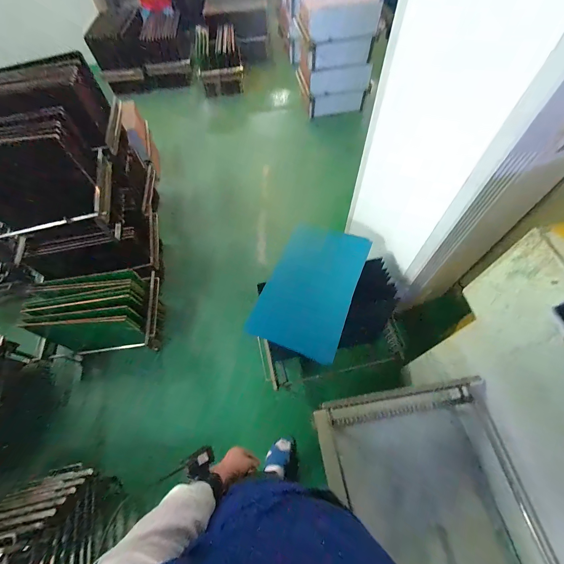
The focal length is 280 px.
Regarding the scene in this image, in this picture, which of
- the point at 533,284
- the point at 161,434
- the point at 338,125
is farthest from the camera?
the point at 338,125

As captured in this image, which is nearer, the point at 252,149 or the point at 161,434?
the point at 161,434

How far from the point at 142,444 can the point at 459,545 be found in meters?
1.362

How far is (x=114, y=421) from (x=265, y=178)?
2.051 meters

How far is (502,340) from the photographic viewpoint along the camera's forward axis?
689 millimetres

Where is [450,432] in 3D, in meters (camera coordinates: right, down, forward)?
(0.527, 0.475, 0.876)

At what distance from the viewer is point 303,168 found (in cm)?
248.5

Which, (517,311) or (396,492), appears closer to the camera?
(517,311)

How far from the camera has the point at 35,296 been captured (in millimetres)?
1270

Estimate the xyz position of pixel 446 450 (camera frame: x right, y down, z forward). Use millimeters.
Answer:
(507, 523, 860)

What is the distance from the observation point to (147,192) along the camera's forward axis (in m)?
1.836

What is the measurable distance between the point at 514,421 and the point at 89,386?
5.793 ft

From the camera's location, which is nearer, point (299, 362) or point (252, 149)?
point (299, 362)

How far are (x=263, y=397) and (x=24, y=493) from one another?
921 mm

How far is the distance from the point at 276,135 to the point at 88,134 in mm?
1708

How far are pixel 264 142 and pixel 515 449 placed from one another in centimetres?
269.0

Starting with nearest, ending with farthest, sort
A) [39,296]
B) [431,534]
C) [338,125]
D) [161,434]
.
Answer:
[431,534], [39,296], [161,434], [338,125]

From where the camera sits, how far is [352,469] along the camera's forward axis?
81.9 cm

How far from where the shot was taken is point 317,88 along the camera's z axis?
2.291 metres

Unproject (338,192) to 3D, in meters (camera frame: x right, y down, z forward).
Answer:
(0.494, -0.786, 2.523)

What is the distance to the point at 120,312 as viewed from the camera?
1337 millimetres

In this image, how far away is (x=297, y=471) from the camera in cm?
125.2

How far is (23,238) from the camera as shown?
4.571ft
